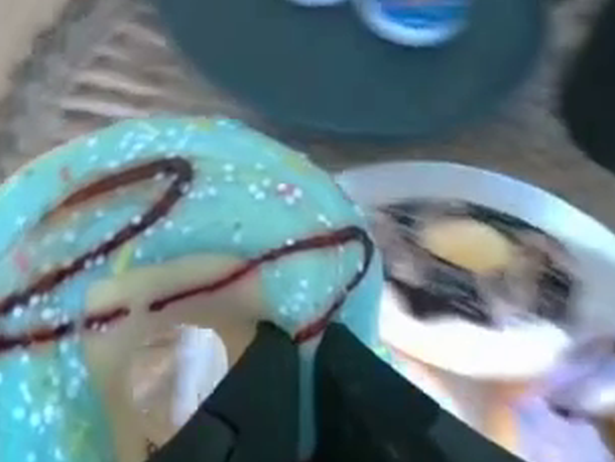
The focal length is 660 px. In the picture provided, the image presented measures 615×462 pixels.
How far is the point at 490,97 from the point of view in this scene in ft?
0.971

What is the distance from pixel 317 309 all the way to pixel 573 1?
0.335 meters

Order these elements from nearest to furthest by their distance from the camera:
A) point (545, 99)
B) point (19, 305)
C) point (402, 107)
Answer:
point (19, 305), point (402, 107), point (545, 99)

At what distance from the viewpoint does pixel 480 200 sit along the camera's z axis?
26.4 centimetres

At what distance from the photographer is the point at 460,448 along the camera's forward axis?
68 millimetres

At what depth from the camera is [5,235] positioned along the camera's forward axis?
98 mm

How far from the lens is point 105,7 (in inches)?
12.23

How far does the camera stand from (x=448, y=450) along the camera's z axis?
0.067 m

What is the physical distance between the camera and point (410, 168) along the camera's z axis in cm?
26.7

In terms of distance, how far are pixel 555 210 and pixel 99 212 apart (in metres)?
0.215

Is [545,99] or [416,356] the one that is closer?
[416,356]

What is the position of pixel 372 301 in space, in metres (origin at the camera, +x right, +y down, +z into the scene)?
(0.010, 0.012, 0.111)

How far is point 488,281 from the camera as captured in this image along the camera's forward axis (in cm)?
20.6

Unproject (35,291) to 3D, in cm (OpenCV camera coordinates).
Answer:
(-4.1, 0.9, 9.7)

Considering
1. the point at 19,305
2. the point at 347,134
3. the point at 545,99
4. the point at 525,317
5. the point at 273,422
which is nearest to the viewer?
the point at 273,422

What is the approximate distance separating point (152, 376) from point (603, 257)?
0.220m

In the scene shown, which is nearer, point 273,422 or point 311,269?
point 273,422

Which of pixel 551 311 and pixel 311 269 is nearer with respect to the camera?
pixel 311 269

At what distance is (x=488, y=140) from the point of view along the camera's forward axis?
0.316 m

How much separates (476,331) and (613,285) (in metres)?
0.100

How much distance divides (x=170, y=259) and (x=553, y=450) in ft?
0.532

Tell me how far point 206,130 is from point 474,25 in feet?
0.830

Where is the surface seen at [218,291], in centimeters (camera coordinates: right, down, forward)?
(-1.4, 1.0, 10.3)
